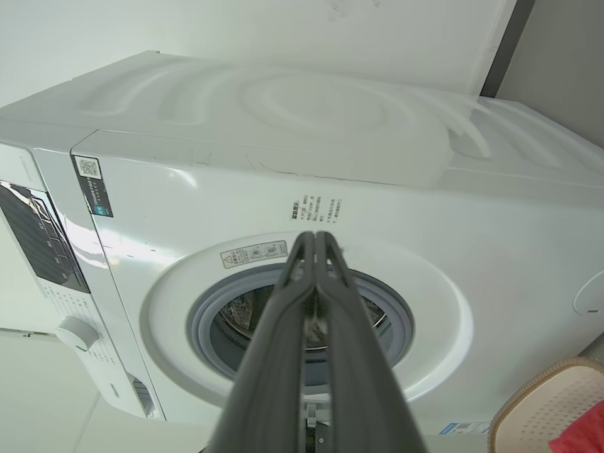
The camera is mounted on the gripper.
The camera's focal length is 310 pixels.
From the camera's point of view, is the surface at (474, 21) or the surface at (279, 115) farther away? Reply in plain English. The surface at (474, 21) is more distant.
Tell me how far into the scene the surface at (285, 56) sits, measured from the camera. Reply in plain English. 0.769m from the camera.
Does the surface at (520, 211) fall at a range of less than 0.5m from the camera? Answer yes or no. Yes
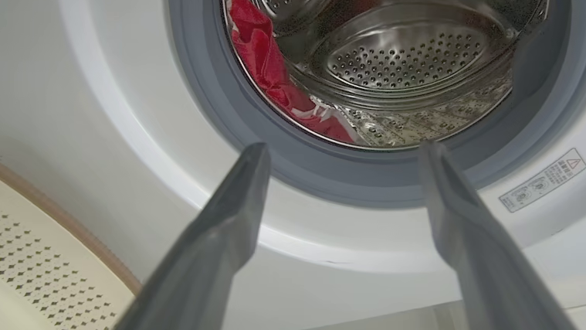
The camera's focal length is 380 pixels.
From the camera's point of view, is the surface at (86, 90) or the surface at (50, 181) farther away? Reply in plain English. The surface at (50, 181) is more distant.
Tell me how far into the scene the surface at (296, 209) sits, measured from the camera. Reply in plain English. 0.425m from the camera.
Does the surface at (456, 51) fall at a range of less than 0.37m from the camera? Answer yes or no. No
